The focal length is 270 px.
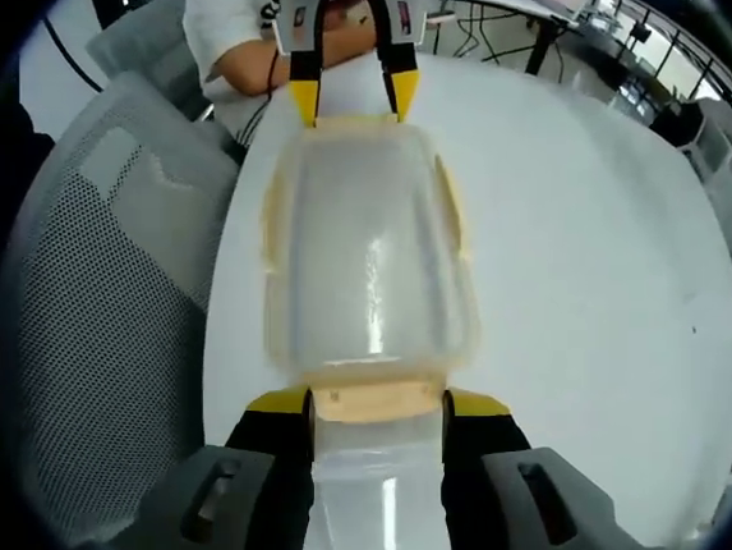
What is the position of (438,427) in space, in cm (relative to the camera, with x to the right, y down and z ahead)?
(4.9, 10.4, 15.7)

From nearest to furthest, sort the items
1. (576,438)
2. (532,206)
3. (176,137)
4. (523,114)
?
(576,438) → (176,137) → (532,206) → (523,114)

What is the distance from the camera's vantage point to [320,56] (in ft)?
0.448

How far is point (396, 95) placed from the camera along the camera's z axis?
166mm

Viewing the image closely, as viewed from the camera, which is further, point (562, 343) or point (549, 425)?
point (562, 343)

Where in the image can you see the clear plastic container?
[368, 255]

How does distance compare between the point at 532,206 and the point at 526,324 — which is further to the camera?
the point at 532,206

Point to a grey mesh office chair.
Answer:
(95, 293)

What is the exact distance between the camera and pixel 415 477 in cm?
14.5

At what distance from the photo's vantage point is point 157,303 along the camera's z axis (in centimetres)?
17.7

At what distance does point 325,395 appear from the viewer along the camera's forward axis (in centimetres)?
11.5

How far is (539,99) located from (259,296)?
1.590 ft

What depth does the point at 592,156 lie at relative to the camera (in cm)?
25.5

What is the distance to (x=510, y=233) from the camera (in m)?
0.209

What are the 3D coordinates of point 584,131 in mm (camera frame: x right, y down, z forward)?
(348, -230, 279)

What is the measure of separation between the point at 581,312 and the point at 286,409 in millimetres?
238

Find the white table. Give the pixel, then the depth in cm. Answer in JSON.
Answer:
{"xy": [593, 255], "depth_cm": 20.0}

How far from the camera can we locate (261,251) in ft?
0.685

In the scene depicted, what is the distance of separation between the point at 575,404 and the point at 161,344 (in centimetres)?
34.7

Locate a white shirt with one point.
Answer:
(230, 24)

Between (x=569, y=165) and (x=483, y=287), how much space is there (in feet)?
0.728
